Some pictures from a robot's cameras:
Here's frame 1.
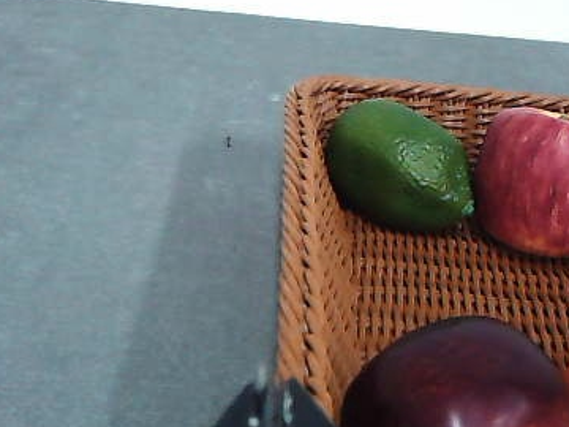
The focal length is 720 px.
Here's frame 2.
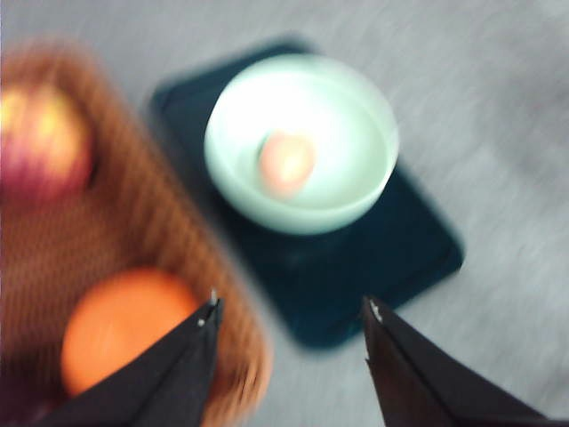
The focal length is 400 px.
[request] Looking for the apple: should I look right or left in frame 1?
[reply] Right.
